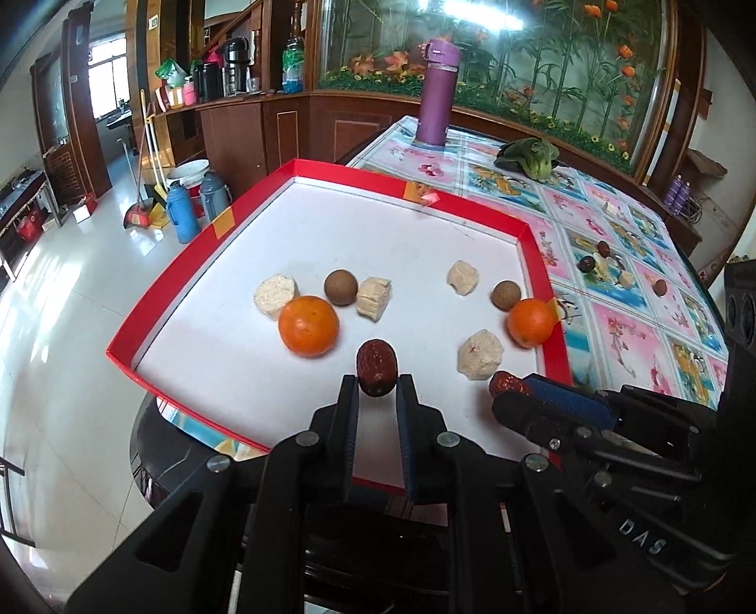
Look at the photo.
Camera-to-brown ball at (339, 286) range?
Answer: Estimated at 172 mm.
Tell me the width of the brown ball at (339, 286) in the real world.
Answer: 21 mm or so.
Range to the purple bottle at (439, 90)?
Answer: Maybe 411 mm.
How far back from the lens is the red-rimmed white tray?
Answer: Approximately 154 mm.
